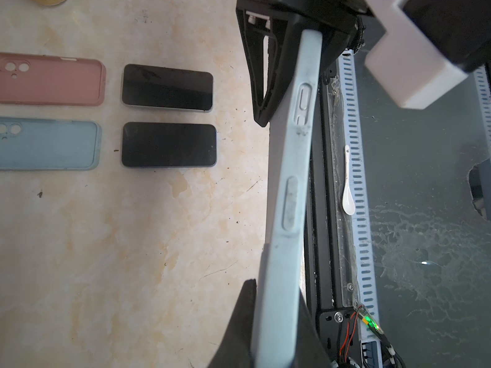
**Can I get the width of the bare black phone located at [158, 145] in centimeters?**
Close to 7.0 centimetres.

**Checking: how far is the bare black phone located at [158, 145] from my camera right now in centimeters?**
Its depth is about 34.5 centimetres.

